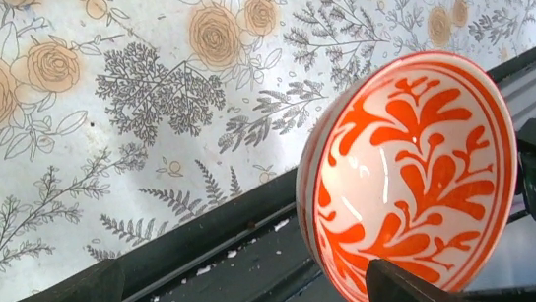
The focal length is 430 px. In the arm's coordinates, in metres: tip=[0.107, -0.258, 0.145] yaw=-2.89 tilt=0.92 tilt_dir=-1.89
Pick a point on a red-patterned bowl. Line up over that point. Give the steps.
Red-patterned bowl: pixel (408, 170)
Where the gripper would land: (118, 213)
Gap right in the picture ≈ 0.108 m
Gap up in the picture ≈ 0.030 m
Picture right, in the arm's axes = (cos(yaw), sin(yaw)) = (cos(-2.89), sin(-2.89)) = (-0.969, -0.249)
Picture up, in the arm's axes = (-sin(yaw), cos(yaw)) = (0.249, -0.969)
Move = gap right × picture right + gap up × picture up = 0.108 × (-0.969, -0.249) + 0.030 × (0.249, -0.969) = (-0.097, -0.056) m
Goal = tip + move = (0.107, -0.258) + (-0.097, -0.056) = (0.010, -0.314) m
Distance to move = √((-0.097)² + (-0.056)²) = 0.112 m
Lined up to begin with (within 0.02 m)? 0.112 ≥ 0.02, so no
